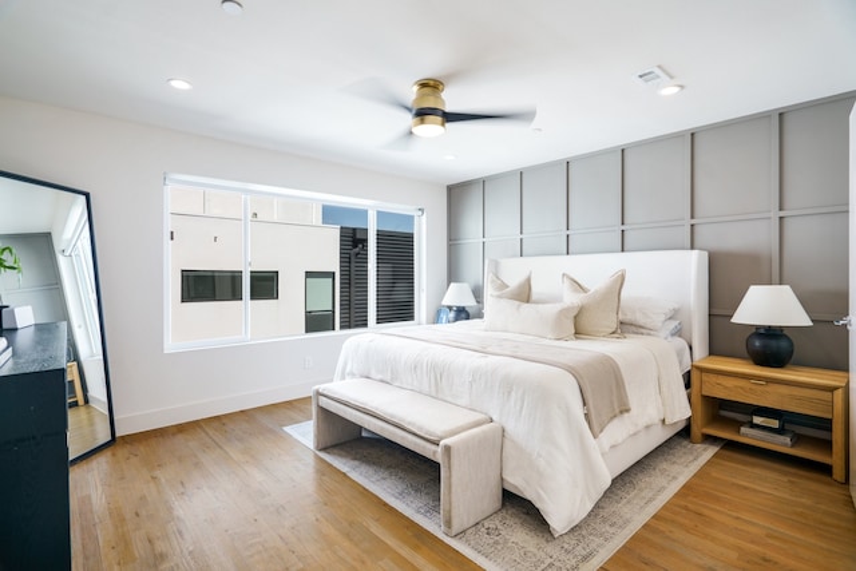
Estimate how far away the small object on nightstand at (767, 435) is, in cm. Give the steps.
Opposite edges: (739, 430), (795, 440)
True size: about 38.5 cm
Apparent size = sqrt((795 - 739)^2 + (440 - 430)^2) = 57 px
Focal length: about 410 px
Distance from the camera = focal length * true size / apparent size = 410 * 38.5 / 57 = 276.9 cm
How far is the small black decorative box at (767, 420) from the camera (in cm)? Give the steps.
Opposite edges: (751, 416), (784, 422)
True size: about 23.3 cm
Apparent size = sqrt((784 - 751)^2 + (422 - 416)^2) = 34 px
Distance from the camera = focal length * true size / apparent size = 410 * 23.3 / 34 = 281.0 cm
